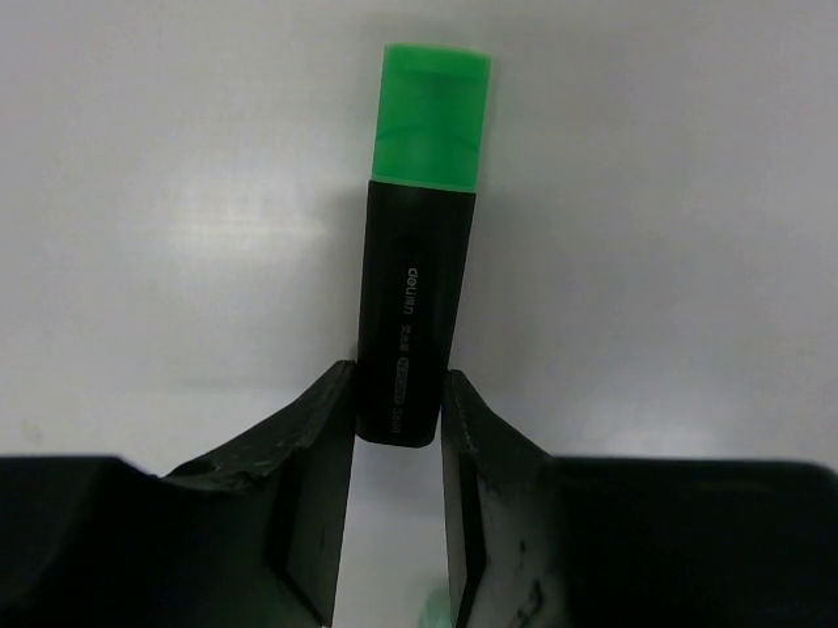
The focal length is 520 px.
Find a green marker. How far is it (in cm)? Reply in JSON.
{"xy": [435, 85], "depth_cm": 11.9}
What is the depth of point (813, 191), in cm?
14.3
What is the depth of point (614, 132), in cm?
13.9
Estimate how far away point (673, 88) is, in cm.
13.6
